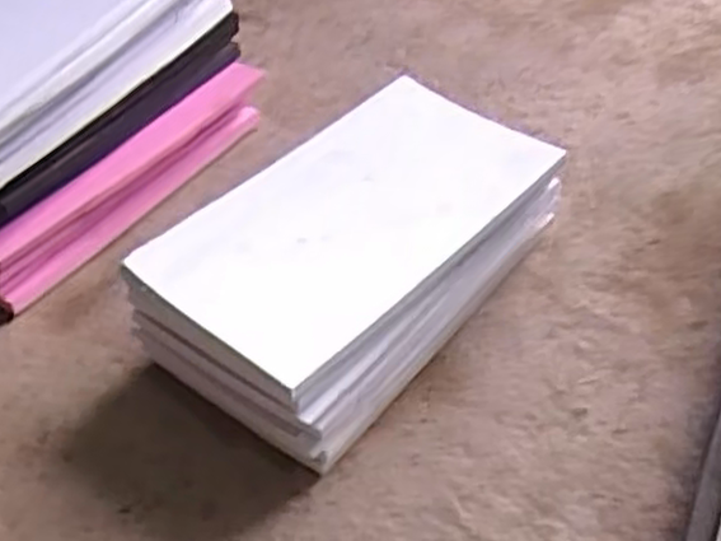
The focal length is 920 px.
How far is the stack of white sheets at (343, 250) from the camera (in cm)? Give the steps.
Edges: (472, 110), (206, 401)
Physical size ≈ 27.3 cm
Apparent size = √((472 - 206)² + (401 - 110)²) = 394 px
Depth = focal length × physical size / apparent size = 920 × 27.3 / 394 = 63.7 cm
